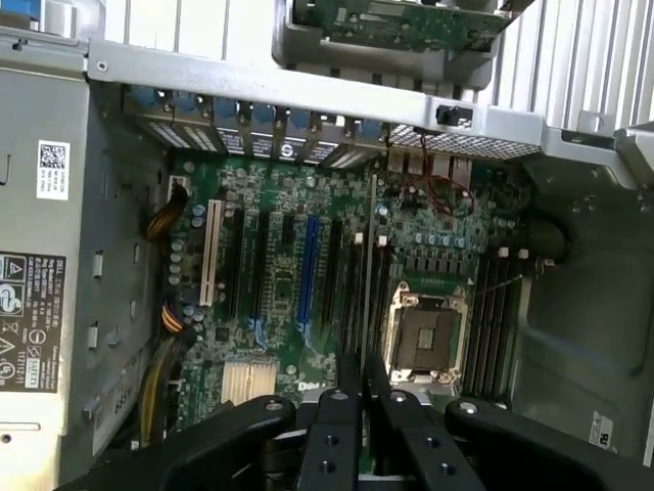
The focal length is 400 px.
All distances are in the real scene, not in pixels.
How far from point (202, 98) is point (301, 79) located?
63mm

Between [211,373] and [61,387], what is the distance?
0.539 ft

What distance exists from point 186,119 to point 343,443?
0.649 ft

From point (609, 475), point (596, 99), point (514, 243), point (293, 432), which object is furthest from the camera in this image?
point (596, 99)

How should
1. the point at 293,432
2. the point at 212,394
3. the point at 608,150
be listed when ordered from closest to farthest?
the point at 293,432, the point at 608,150, the point at 212,394

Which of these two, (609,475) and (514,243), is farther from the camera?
(514,243)

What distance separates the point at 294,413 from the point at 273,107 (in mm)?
168

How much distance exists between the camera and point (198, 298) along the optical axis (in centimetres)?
33.7

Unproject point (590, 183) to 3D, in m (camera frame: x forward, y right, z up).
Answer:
(0.278, 0.184, 0.046)

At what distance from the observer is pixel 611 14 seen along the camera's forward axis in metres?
0.407

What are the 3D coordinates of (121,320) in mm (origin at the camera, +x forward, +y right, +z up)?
(258, -132, -45)

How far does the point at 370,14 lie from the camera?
0.990 ft

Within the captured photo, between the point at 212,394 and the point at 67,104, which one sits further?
the point at 212,394

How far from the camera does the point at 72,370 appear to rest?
0.193 metres

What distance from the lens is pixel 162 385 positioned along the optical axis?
0.263m

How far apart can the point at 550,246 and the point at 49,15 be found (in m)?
0.461

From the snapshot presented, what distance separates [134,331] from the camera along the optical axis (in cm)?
28.7

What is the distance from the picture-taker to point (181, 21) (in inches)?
13.26

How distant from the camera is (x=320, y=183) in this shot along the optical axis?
351 mm

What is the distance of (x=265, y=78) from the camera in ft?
0.619

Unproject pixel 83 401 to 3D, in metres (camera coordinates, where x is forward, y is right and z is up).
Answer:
(0.211, -0.129, -0.080)

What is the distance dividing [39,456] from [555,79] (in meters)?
0.503

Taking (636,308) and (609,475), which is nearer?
(609,475)
